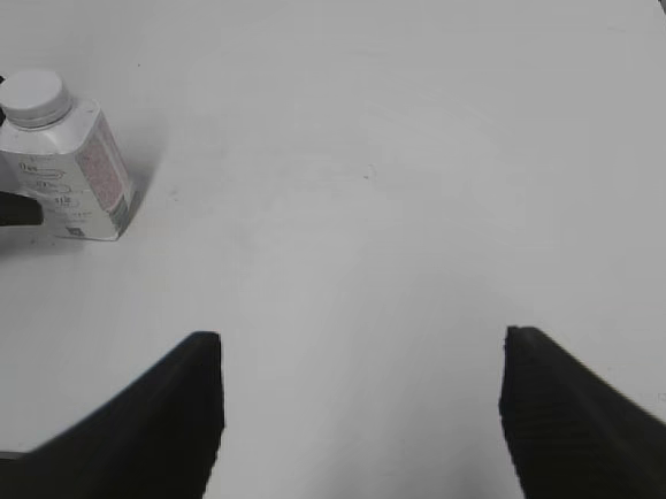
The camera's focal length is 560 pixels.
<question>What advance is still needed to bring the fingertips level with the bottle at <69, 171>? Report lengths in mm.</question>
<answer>269</answer>
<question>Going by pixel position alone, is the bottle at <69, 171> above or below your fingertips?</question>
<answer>above</answer>
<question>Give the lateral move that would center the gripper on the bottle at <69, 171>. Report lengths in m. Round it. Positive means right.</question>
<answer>-0.19</answer>
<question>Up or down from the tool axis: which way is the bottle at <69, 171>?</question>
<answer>down</answer>
